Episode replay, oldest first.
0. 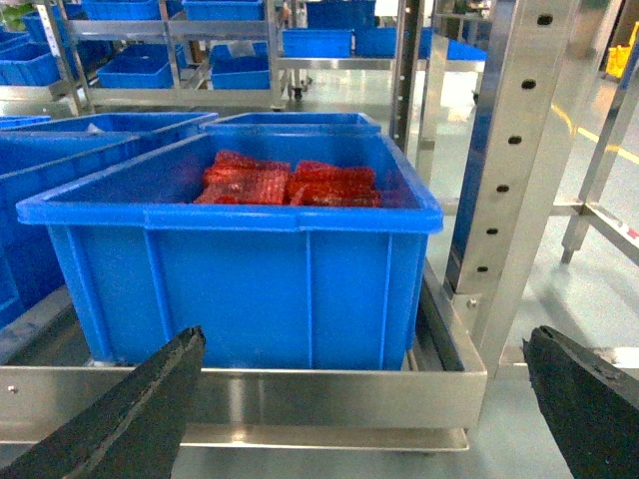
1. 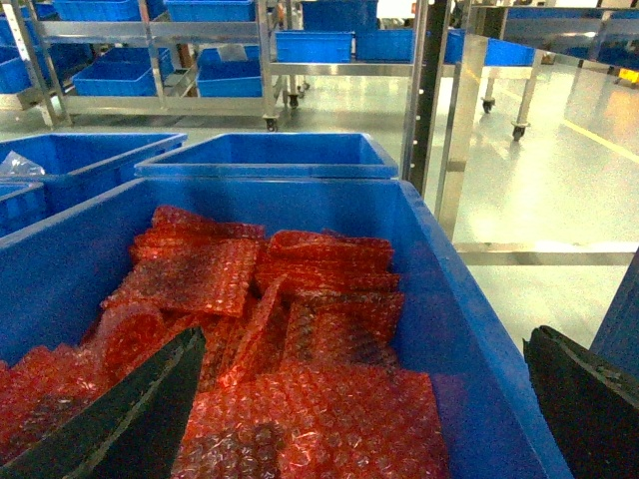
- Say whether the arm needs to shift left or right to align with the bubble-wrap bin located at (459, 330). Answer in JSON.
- {"estimate": "right"}
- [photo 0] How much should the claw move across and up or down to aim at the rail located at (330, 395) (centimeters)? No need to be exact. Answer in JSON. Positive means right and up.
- {"right_cm": -1, "up_cm": -23}
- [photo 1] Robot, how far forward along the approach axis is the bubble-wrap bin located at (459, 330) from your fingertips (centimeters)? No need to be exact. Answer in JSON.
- {"estimate_cm": 9}
